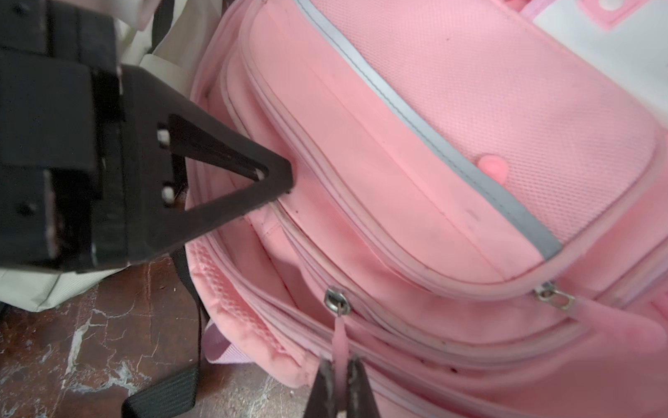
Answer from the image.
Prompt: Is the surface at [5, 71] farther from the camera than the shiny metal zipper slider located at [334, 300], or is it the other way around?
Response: The shiny metal zipper slider located at [334, 300] is the farther one.

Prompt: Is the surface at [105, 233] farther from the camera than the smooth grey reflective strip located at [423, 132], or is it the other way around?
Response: The smooth grey reflective strip located at [423, 132] is the farther one.

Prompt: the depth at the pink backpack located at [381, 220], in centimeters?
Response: Estimated at 13.5 cm.

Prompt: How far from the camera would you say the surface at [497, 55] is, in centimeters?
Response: Somewhere near 15.4 cm.

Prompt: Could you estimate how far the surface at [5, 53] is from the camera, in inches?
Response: Estimated at 2.8 in.

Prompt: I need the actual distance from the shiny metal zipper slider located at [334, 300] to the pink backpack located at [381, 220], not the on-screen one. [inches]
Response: Roughly 1.7 in.

